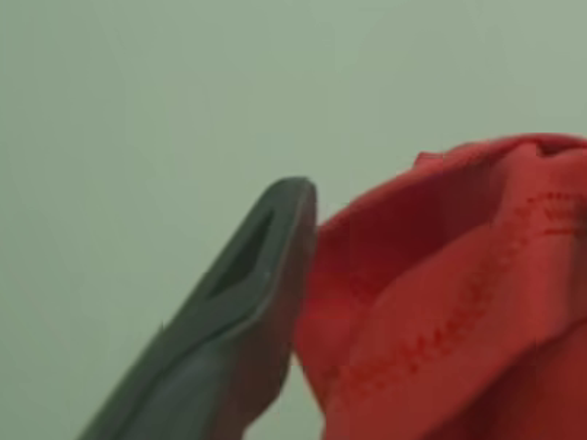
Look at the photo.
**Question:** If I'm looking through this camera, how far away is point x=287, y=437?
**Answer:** Approximately 21.5 in

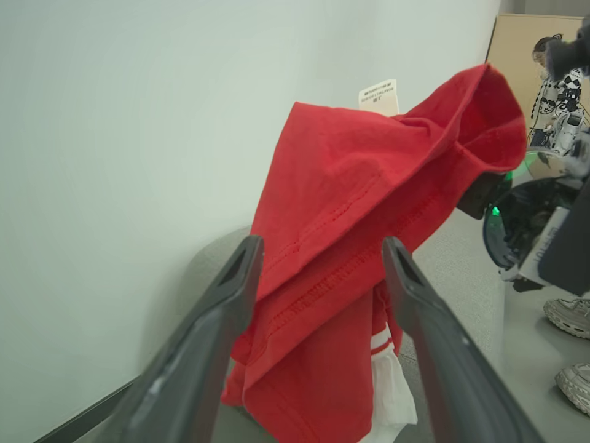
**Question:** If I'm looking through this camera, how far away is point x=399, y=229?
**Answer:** Approximately 5.8 in

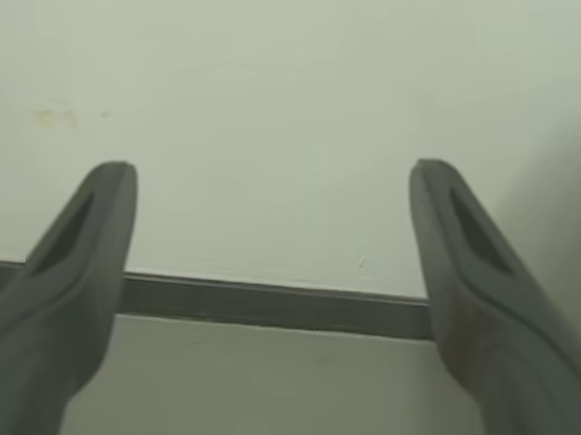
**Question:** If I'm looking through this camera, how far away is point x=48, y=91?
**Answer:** Approximately 18.9 in

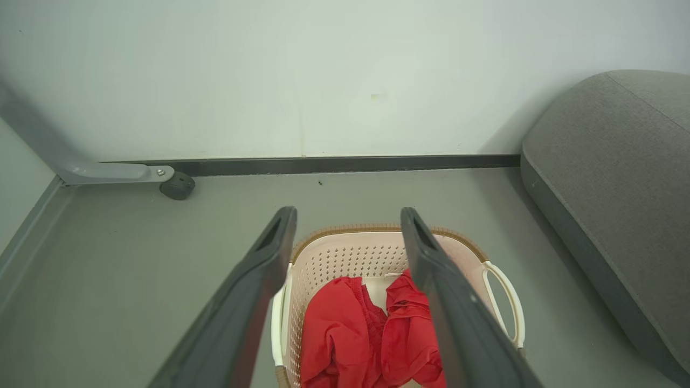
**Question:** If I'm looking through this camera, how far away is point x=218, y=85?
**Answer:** Approximately 17.5 in

